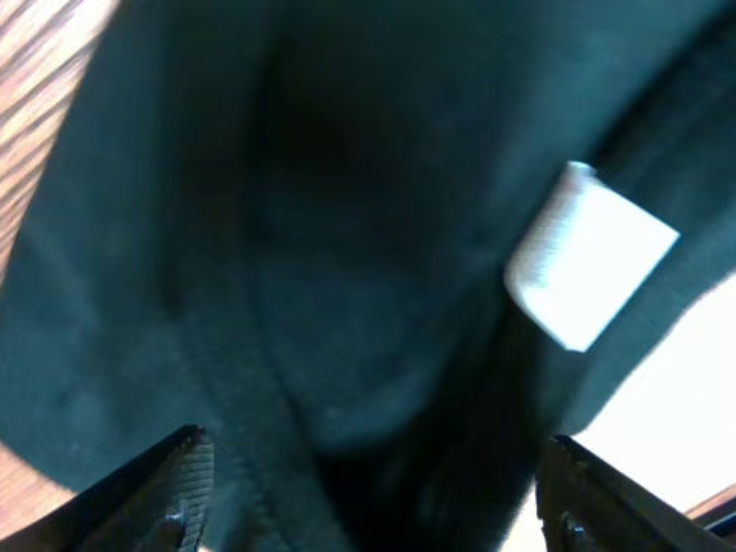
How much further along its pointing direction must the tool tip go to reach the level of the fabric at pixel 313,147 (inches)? ~2.9 inches.
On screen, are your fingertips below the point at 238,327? Yes.
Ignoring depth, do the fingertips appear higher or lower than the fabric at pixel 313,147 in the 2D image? Lower.
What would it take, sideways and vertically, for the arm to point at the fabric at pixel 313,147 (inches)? 0.7 inches left, then 1.7 inches up.
